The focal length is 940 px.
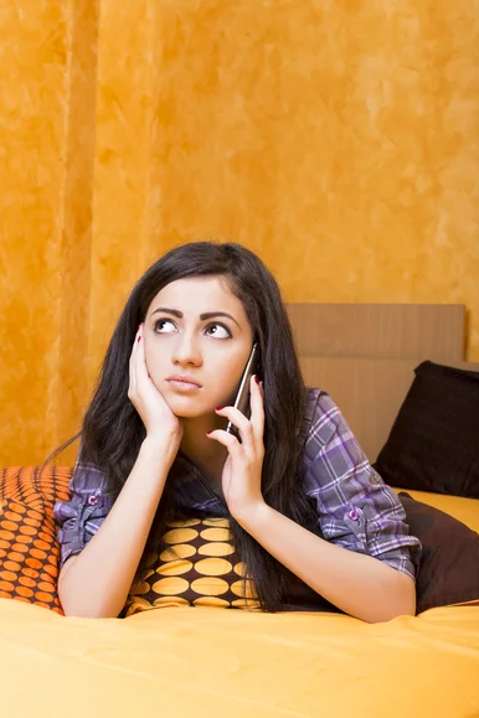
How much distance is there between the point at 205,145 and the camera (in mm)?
4426

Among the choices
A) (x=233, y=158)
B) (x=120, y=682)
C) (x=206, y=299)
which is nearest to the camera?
(x=120, y=682)

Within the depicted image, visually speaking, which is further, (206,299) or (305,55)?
(305,55)

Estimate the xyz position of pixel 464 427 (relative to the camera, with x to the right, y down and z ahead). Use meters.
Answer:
(0.74, 0.22, 3.09)

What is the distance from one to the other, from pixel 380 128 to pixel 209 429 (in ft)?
8.61

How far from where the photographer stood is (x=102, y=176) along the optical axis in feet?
14.5

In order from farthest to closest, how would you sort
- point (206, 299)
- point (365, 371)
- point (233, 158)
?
point (233, 158) → point (365, 371) → point (206, 299)

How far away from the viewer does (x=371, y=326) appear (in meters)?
3.81

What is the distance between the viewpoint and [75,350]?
4377mm

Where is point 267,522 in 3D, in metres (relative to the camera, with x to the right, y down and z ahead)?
(0.04, 0.24, 1.40)

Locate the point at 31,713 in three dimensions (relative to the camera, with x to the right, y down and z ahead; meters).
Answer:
(-0.20, 0.35, 0.92)

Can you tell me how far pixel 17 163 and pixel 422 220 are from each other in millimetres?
1776

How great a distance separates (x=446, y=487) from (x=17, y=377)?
2049 mm

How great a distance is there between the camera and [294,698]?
102 centimetres

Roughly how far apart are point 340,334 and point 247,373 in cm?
239

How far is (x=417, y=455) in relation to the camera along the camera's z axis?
124 inches

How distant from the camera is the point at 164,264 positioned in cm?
158

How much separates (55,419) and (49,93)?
1471 millimetres

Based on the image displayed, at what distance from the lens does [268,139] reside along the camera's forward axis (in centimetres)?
423

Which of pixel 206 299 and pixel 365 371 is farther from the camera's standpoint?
pixel 365 371

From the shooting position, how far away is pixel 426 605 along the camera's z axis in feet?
4.96

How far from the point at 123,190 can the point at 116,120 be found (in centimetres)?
32
